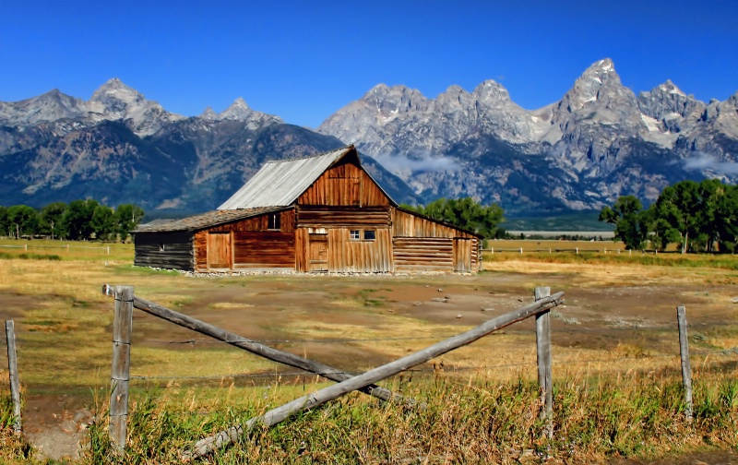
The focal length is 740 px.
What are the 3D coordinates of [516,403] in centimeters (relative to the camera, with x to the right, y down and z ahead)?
(189, 219, 949)

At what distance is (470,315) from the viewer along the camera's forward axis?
27.8 m

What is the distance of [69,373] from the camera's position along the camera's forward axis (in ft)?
48.8

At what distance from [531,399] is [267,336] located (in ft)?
41.7

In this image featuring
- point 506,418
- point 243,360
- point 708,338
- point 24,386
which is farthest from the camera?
point 708,338

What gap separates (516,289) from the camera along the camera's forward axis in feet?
135

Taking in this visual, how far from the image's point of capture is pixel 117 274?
46.7 meters

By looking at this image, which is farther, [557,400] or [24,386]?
[24,386]

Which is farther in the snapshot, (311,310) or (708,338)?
(311,310)

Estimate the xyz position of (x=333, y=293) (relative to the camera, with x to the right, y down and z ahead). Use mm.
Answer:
(-1743, 3011, 36344)

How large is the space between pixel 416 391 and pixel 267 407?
200cm

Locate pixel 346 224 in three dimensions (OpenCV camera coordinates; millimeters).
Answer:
(-1601, -555, 52438)

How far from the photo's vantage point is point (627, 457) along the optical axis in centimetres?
977

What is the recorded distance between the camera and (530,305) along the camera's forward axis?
9.19 m

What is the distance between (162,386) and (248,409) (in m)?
5.20

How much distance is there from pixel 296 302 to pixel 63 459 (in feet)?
74.3

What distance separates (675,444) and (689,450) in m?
0.19

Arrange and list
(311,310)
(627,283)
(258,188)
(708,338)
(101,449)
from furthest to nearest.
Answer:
(258,188) → (627,283) → (311,310) → (708,338) → (101,449)

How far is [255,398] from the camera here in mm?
10211

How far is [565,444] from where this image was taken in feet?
31.6

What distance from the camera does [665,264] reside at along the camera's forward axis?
70.2m

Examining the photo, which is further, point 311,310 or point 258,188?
point 258,188

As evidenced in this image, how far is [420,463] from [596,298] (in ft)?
97.1
